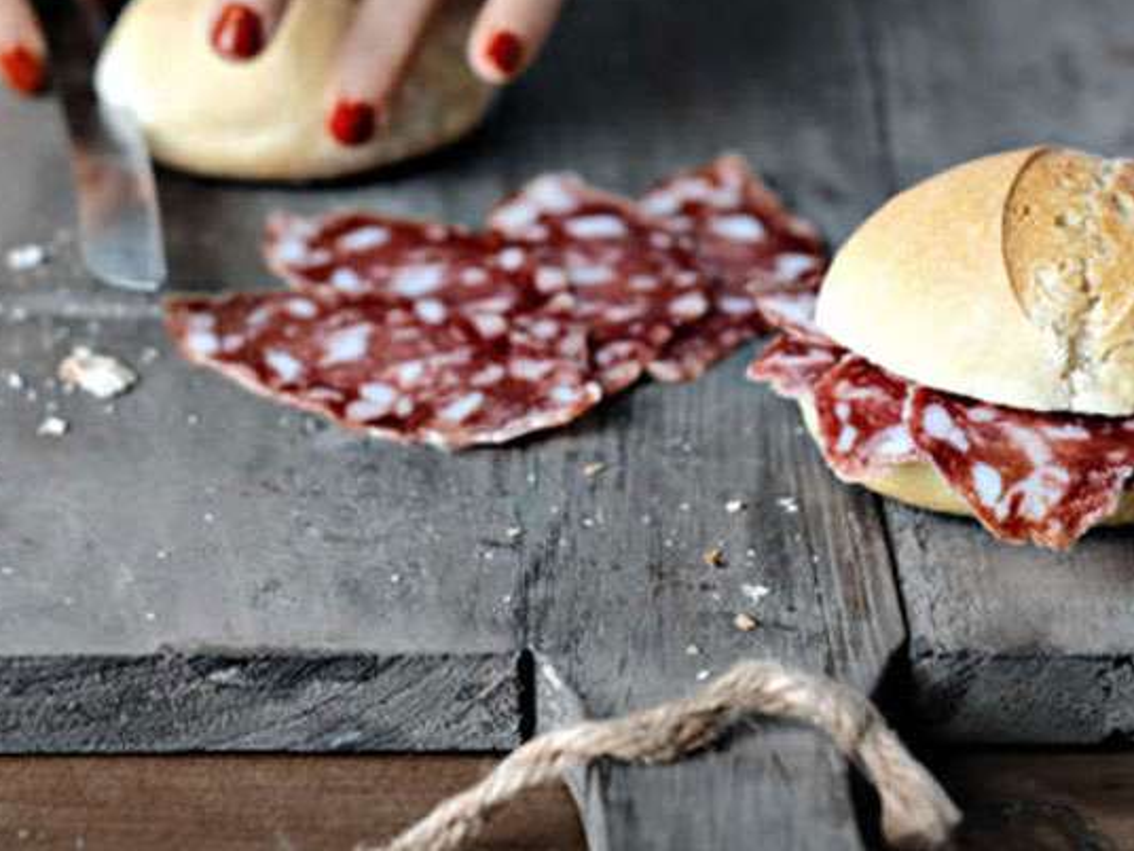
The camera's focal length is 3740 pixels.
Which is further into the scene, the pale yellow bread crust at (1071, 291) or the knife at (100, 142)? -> knife
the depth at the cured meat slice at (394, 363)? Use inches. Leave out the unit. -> 28.7
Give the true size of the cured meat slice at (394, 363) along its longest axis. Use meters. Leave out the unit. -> 0.084
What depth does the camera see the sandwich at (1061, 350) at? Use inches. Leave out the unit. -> 26.2
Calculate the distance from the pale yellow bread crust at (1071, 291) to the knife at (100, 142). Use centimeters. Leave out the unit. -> 23.2
